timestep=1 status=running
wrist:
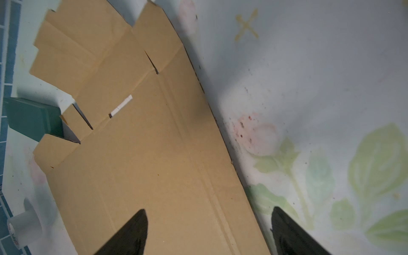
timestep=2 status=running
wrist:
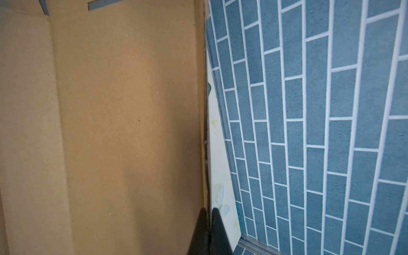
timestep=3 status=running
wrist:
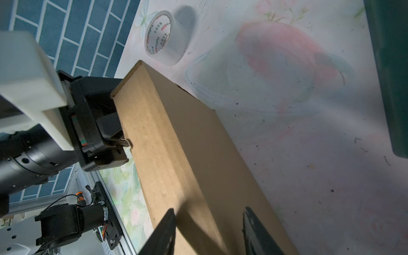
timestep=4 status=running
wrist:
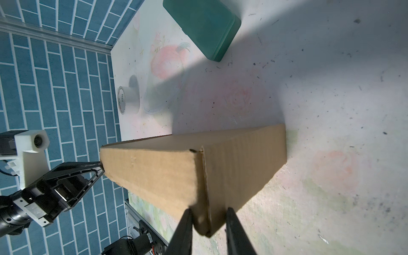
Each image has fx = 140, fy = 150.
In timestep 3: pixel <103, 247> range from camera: 0.458 m
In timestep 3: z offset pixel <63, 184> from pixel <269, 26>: 0.415 m
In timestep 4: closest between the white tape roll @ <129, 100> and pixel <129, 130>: the white tape roll @ <129, 100>
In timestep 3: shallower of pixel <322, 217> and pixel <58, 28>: pixel <322, 217>
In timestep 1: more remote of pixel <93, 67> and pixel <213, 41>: pixel <93, 67>
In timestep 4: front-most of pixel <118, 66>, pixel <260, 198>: pixel <260, 198>
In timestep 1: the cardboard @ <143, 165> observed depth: 0.208 m
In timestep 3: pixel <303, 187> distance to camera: 0.195 m
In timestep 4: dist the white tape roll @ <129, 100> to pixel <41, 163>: 0.274 m
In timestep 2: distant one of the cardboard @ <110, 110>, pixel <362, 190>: pixel <362, 190>
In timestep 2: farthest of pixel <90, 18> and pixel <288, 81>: pixel <288, 81>
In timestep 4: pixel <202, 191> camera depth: 0.085 m
